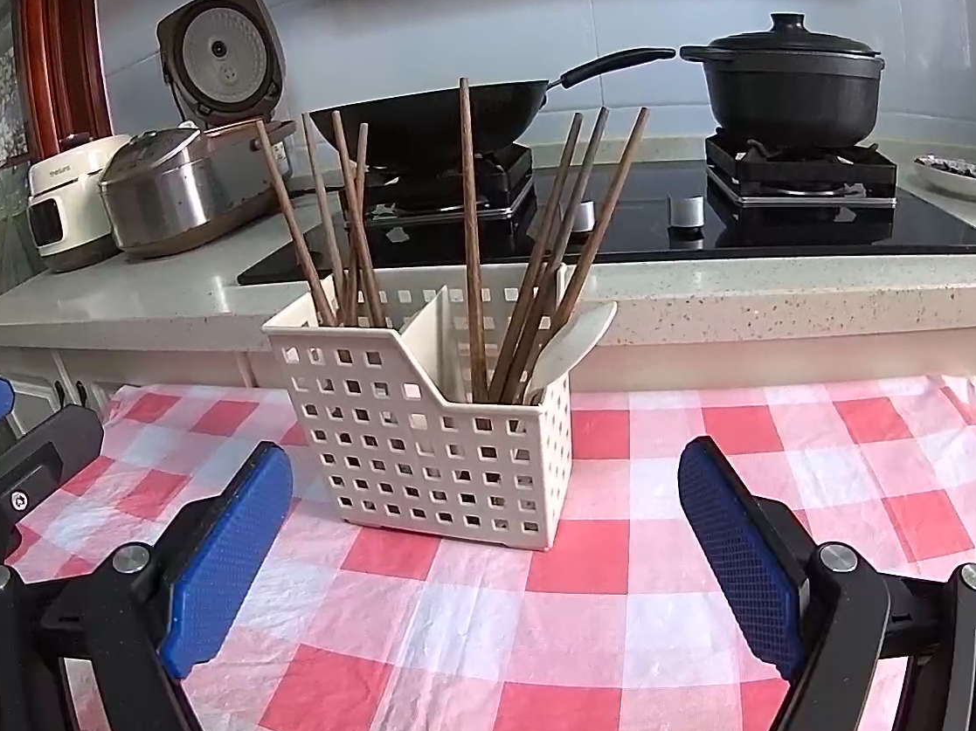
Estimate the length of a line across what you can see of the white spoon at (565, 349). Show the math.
Physical size ≈ 6.1 cm
Opposite edges: (526, 389), (613, 302)
Size in the image = √((613 − 526)² + (389 − 302)²) = 123 px
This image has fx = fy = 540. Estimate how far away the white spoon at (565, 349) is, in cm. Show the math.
Distance from the camera = focal length × physical size ÷ size in the image = 540 × 6.1 ÷ 123 = 26.8 cm
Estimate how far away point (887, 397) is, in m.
0.348
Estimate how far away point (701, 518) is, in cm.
10.5
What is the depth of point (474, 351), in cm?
28.7
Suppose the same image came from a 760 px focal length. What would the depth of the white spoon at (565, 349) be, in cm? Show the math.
Distance from the camera = focal length × physical size ÷ size in the image = 760 × 6.1 ÷ 123 = 37.7 cm
